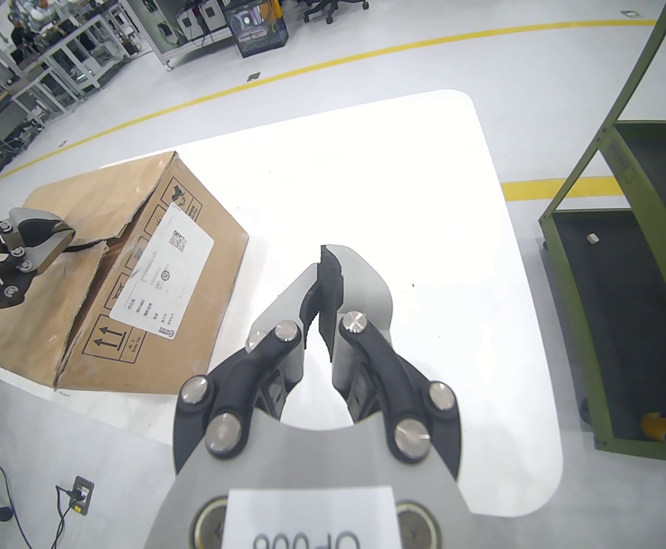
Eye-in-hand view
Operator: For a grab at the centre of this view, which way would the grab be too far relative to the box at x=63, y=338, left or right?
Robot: Right.
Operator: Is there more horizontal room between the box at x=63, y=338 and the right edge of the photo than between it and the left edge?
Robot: Yes.
